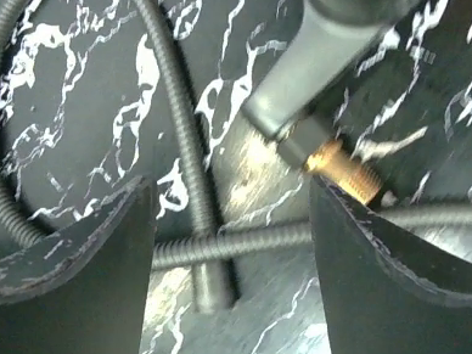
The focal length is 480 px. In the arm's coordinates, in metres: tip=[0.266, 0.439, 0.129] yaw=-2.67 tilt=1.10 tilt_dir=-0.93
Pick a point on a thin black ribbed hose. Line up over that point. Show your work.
Thin black ribbed hose: pixel (26, 231)
Going straight down, the gripper lands at: (297, 200)
Gap right in the picture ≈ -0.166 m
Gap up in the picture ≈ -0.017 m
Picture right, in the arm's axes = (cos(yaw), sin(yaw)) = (cos(-2.67), sin(-2.67)) = (-0.891, -0.454)
Picture up, in the arm's axes = (-sin(yaw), cos(yaw)) = (0.454, -0.891)
Move = gap right × picture right + gap up × picture up = -0.166 × (-0.891, -0.454) + (-0.017) × (0.454, -0.891) = (0.140, 0.091) m
New position = tip + move = (0.266, 0.439) + (0.140, 0.091) = (0.406, 0.530) m
Length of the move = √(0.140² + 0.091²) = 0.167 m
Already lined up (within 0.02 m)? 0.167 ≥ 0.02, so no
